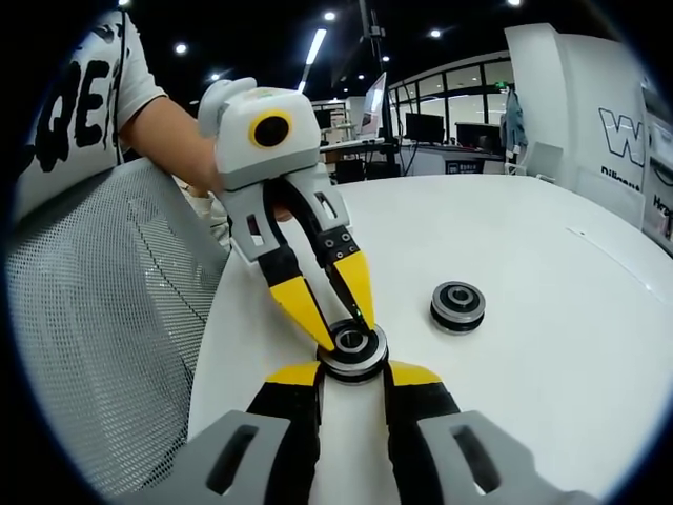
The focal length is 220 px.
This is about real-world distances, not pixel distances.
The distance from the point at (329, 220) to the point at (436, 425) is 129 mm.
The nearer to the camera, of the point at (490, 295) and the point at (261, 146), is the point at (261, 146).
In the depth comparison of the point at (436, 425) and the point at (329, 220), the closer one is the point at (436, 425).
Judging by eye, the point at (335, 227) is 145 mm from the camera.
